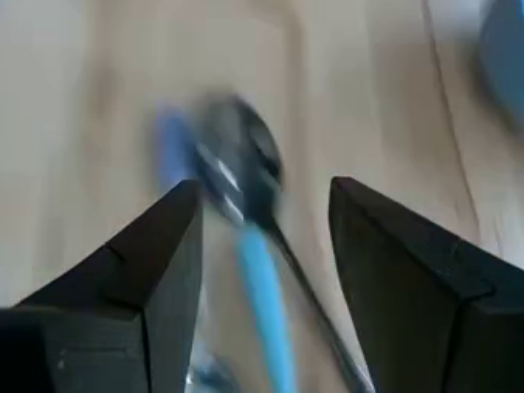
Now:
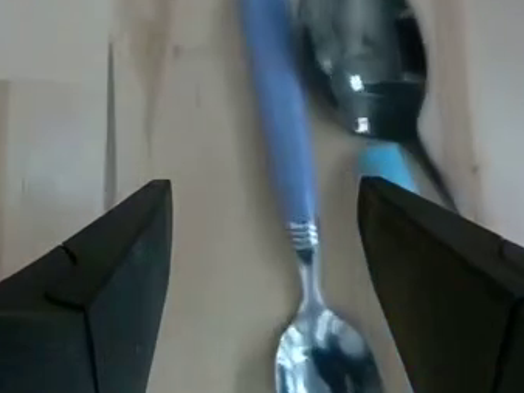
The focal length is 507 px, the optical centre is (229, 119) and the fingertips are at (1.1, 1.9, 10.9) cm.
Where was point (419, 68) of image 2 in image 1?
[276, 177]
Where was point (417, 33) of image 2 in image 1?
[276, 152]
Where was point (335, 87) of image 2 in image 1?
[219, 186]
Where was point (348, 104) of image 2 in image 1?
[228, 199]
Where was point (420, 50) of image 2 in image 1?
[277, 164]
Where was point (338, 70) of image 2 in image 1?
[220, 174]
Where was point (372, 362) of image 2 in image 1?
[236, 384]
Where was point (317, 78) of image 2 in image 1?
[206, 180]
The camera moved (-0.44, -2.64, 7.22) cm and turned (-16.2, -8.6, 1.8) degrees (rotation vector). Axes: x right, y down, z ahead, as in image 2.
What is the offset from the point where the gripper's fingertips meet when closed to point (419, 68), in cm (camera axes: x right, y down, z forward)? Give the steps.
In image 1: (276, 177)
Lens distortion: small
Without the rotation = (276, 177) rotated by (16.2, 8.6, -1.8) degrees = (355, 29)
Disparity in x = 355 - 419 = -64 px
Pixels from centre = 355 - 229 = 126 px
Depth = (focal length × move right - pixels from centre × move ahead) / disparity = (507 × (-0.44) - 126 × 7.22) / (-64) = (-223.08 - 909.72) / (-64) = -1132.8 / (-64) = 17.7 cm
Right of the camera = (x - centre x) × depth / focal length = (419 - 229) × 17.7 / 507 = 6.6 cm
Down from the camera = (y - centre y) × depth / focal length = (68 - 119) × 17.7 / 507 = -1.8 cm
From the fingertips = (right, down, depth) - fingertips = (6.6, -1.8, 17.7) - (1.1, 1.9, 10.9) = (5.5, -3.7, 6.8) cm
If I closed now, would that point be between the fingertips? no
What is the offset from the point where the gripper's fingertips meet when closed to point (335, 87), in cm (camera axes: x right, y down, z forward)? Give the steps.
In image 1: (219, 186)
Lens distortion: small
Without the rotation = (219, 186) rotated by (16.2, 8.6, -1.8) degrees = (296, 40)
Disparity in y = 40 - 87 = -47 px
Pixels from centre = 40 - 119 = -79 px
Depth = (focal length × move down - pixels from centre × move ahead) / disparity = (507 × (-2.64) - (-79) × 7.22) / (-47) = (-1338.48 - (-570.38)) / (-47) = -768.1 / (-47) = 16.3 cm
Right of the camera = (x - centre x) × depth / focal length = (335 - 229) × 16.3 / 507 = 3.4 cm
Down from the camera = (y - centre y) × depth / focal length = (87 - 119) × 16.3 / 507 = -1.0 cm
From the fingertips = (right, down, depth) - fingertips = (3.4, -1.0, 16.3) - (1.1, 1.9, 10.9) = (2.3, -2.9, 5.4) cm
If I closed now, would that point be between the fingertips? no
